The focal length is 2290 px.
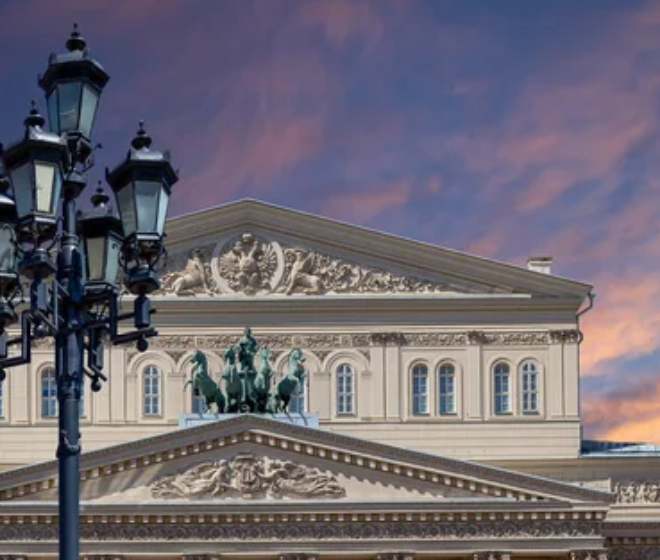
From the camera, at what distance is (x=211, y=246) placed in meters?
70.2

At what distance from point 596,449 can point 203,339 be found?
1260 cm

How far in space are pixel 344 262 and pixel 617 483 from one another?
420 inches

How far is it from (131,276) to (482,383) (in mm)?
44500

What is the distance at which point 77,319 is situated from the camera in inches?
996

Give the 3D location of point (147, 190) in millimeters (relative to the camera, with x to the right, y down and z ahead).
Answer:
(-2096, -1028, 26296)

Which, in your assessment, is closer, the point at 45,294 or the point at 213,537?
the point at 45,294

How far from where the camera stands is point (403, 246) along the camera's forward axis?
69.9 m

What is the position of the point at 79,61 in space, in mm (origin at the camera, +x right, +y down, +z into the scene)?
(-2902, -2530, 26494)

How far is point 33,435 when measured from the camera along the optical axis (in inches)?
2731

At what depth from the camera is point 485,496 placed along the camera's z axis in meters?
63.6

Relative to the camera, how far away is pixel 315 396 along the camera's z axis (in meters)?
70.2

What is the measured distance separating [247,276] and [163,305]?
276 centimetres

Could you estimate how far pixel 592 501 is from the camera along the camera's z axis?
208 ft

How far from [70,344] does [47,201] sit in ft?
5.27

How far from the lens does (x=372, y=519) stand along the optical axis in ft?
208

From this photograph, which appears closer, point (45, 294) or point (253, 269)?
point (45, 294)

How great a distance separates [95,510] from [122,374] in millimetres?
8014

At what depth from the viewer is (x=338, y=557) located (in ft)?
209

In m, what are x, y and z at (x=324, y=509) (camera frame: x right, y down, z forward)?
(-0.15, 6.31, 63.29)

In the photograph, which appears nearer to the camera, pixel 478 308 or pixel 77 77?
pixel 77 77
